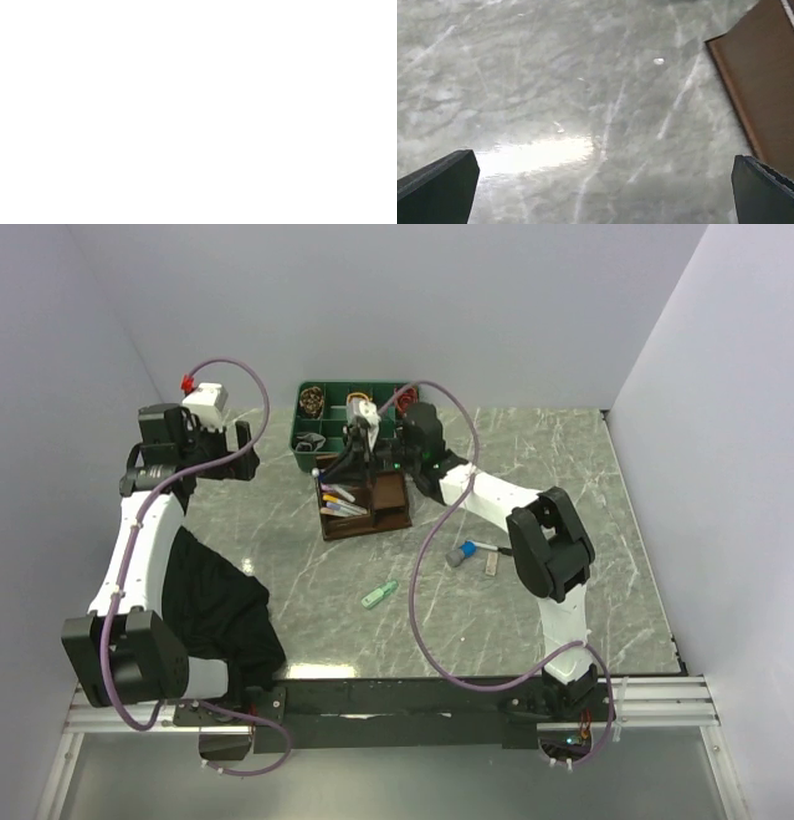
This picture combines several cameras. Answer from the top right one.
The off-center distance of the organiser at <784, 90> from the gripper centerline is 110 millimetres to the right.
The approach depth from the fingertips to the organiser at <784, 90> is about 116 millimetres.
